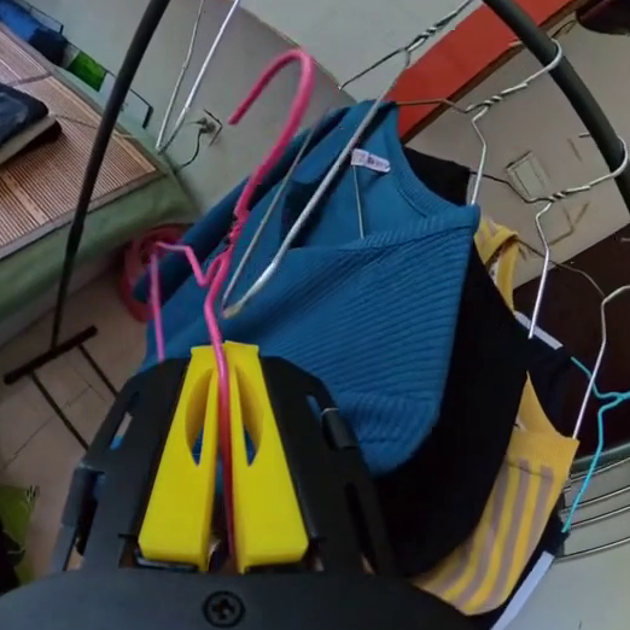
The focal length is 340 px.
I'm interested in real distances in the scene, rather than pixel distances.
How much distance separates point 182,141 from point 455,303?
948 millimetres

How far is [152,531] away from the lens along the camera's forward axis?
5.2 centimetres

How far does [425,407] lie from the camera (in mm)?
126

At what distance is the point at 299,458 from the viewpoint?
0.244ft

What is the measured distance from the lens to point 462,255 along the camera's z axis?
14.7cm

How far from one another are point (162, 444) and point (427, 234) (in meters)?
0.146

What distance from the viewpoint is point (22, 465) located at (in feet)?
1.746

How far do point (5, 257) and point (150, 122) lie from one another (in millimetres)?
636

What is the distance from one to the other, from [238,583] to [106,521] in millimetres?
30

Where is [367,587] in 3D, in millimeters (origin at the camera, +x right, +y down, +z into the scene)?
(12, 45, 46)

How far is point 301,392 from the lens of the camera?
9.4cm

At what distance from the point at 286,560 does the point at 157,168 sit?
91.6cm

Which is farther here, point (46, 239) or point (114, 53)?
point (114, 53)

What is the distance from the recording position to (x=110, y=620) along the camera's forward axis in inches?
1.21

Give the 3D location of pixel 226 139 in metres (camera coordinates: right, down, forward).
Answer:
(-0.212, -0.470, 0.817)

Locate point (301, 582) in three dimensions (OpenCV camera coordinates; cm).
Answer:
(0.0, 4.3, 4.5)

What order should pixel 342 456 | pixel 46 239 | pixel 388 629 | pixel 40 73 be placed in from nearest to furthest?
pixel 388 629, pixel 342 456, pixel 46 239, pixel 40 73

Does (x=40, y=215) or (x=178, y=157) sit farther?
(x=178, y=157)

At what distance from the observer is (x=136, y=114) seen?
83.2cm

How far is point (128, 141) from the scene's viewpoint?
0.733 metres

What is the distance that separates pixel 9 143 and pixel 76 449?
29.09 inches

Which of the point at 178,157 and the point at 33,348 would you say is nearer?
the point at 33,348

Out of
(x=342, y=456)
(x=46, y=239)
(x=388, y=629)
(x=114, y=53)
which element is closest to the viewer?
(x=388, y=629)
